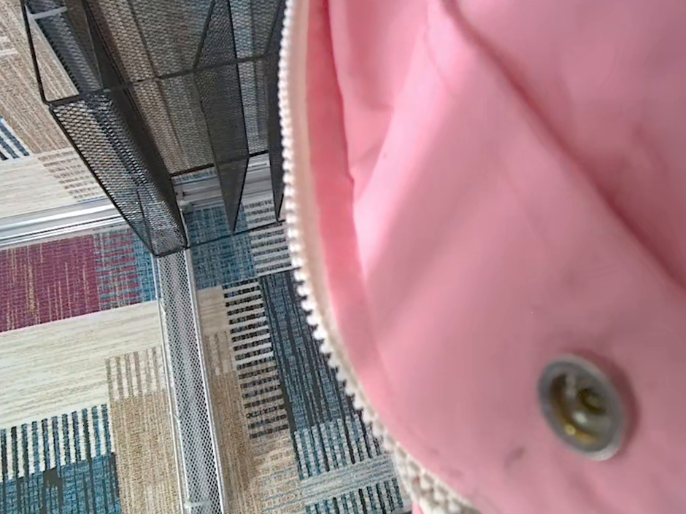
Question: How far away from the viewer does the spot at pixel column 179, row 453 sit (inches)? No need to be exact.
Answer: 28in.

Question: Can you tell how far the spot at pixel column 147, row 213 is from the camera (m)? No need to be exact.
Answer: 0.66m.

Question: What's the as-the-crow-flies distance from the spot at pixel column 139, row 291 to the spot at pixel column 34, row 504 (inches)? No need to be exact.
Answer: 13in.

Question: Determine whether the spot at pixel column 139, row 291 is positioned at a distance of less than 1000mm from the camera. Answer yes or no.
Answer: Yes.

